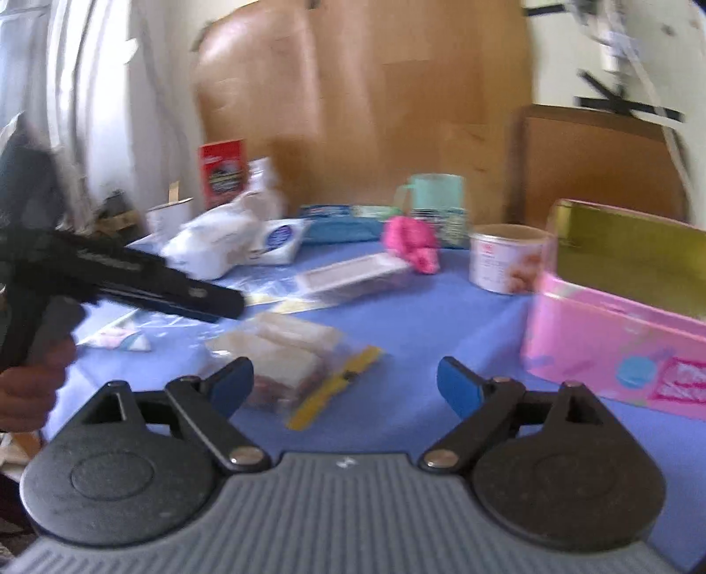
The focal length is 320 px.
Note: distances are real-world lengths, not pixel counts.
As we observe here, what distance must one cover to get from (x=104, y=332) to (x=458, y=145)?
0.580 metres

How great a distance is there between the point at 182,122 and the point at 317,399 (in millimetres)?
873

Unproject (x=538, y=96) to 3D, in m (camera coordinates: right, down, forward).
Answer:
(0.323, -0.308, 0.408)

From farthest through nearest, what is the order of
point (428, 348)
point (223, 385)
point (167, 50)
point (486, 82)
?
point (167, 50) → point (486, 82) → point (428, 348) → point (223, 385)

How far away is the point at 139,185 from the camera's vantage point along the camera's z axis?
2.423ft

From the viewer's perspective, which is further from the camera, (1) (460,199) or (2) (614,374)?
(1) (460,199)

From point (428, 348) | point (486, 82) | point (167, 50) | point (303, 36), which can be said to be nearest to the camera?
point (428, 348)

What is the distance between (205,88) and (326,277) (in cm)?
66.9

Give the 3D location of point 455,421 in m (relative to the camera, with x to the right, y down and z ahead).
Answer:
(0.062, 0.077, 0.164)

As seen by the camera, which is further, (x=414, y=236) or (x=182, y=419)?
(x=414, y=236)

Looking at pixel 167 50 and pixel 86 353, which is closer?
pixel 86 353

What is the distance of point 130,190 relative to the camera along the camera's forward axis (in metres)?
0.737

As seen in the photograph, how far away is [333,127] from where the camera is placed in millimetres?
597

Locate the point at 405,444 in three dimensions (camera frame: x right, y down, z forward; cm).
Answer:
(3.2, 8.4, 15.4)

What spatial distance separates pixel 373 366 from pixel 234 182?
52.1cm

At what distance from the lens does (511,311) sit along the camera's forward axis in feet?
0.844

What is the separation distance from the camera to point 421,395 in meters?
0.187

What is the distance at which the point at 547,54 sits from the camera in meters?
0.365

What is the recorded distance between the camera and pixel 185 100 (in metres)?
0.718

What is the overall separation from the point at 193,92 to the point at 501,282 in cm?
83.4

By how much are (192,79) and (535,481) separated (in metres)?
0.947

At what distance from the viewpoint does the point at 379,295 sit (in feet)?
1.040

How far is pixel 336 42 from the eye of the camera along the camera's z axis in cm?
51.1
